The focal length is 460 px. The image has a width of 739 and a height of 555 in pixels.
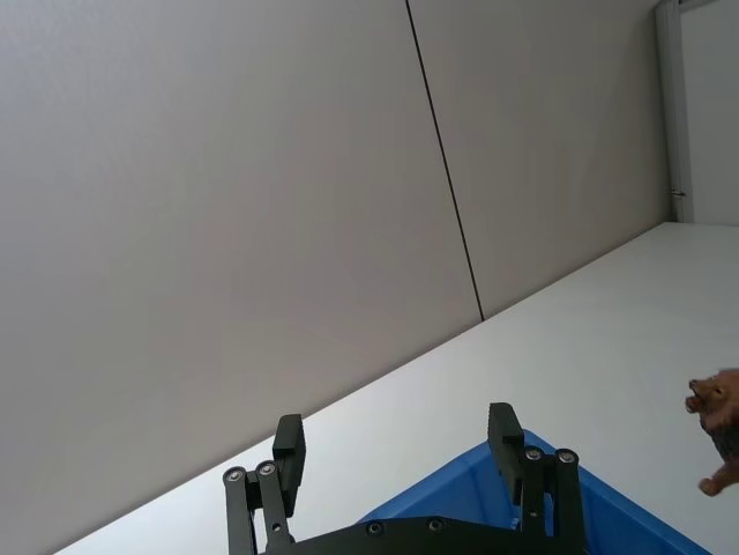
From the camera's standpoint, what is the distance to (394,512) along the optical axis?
0.280m

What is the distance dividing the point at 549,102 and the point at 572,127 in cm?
6.1

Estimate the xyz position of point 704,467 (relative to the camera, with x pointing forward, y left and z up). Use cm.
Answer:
(33.7, -25.0, -14.7)

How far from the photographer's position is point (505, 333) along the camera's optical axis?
0.606 meters

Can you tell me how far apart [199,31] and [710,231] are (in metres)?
0.806

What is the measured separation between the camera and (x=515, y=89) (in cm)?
63.0

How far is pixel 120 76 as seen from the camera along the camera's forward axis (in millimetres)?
414

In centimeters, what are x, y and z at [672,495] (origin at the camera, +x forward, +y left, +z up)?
(32.3, -21.6, -16.1)

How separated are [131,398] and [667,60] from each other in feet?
2.948

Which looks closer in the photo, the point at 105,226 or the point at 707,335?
the point at 105,226

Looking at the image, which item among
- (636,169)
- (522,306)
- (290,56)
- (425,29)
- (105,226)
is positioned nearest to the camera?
(105,226)

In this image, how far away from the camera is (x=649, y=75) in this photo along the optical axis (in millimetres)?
751

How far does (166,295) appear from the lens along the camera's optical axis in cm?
45.8

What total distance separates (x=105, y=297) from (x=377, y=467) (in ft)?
1.003

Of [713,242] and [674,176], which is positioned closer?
[713,242]

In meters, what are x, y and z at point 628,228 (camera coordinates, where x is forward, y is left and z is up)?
(0.790, -0.450, 0.074)

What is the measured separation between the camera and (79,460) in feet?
1.441

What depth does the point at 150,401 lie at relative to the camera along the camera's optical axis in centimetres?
46.3

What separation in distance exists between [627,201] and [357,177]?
0.515 m

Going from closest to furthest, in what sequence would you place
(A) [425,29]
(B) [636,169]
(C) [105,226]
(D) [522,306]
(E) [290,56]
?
1. (C) [105,226]
2. (E) [290,56]
3. (A) [425,29]
4. (D) [522,306]
5. (B) [636,169]

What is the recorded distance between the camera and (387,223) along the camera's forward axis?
56.6 centimetres

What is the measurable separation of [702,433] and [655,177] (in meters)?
0.577

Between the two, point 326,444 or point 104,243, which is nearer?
point 104,243
